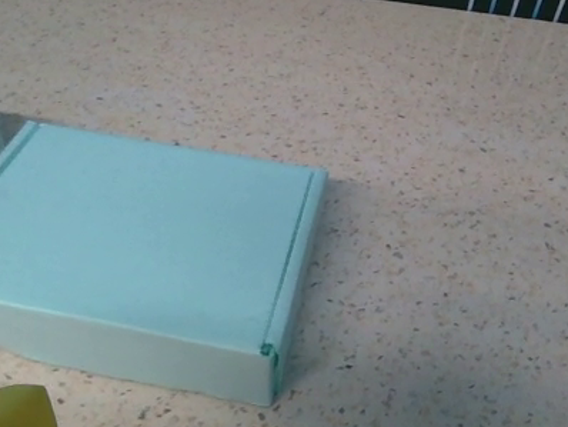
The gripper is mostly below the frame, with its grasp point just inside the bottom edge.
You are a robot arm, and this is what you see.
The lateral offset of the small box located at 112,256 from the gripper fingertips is 3 inches to the left.
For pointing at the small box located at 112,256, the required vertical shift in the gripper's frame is down.
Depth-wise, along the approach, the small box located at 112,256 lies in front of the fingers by 5 inches.
